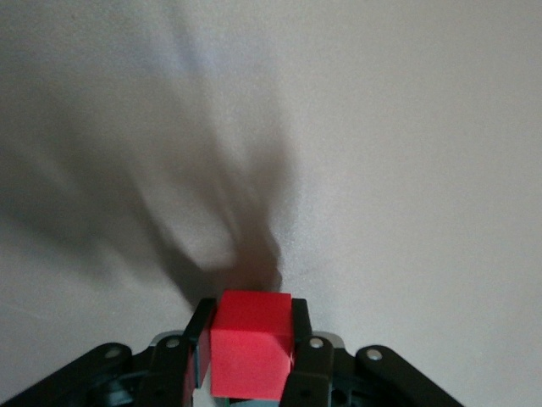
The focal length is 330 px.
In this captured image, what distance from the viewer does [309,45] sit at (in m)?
0.134

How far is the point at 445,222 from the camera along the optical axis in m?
0.187

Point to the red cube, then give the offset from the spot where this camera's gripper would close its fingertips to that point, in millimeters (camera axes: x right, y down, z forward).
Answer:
(251, 344), offset (1, -6, -30)

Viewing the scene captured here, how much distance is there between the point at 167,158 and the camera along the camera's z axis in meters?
0.140

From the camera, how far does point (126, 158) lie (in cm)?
13.6

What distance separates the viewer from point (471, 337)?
23.4 cm

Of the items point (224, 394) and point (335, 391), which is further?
point (224, 394)

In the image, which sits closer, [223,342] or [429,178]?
[223,342]

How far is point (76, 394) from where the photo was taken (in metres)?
0.091

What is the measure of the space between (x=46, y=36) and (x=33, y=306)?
0.388 feet

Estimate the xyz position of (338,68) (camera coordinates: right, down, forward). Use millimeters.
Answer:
(28, -59, 140)

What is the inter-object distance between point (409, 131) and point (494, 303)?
0.494 ft

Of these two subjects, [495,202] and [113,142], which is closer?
[113,142]

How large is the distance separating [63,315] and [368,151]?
169 mm

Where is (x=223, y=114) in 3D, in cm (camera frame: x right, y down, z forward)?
(-2.1, -3.9, 13.8)

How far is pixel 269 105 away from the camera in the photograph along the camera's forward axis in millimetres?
140

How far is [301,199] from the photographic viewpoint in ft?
0.529

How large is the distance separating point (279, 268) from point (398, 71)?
11.1 cm
